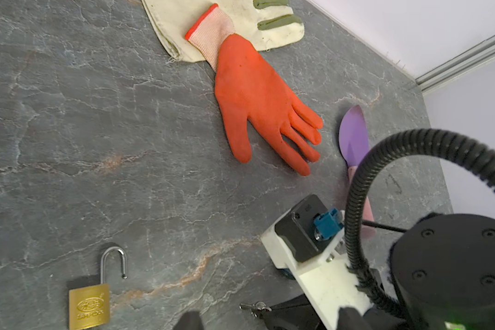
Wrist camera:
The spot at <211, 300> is 0 centimetres above the work surface.
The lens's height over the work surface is 27 centimetres.
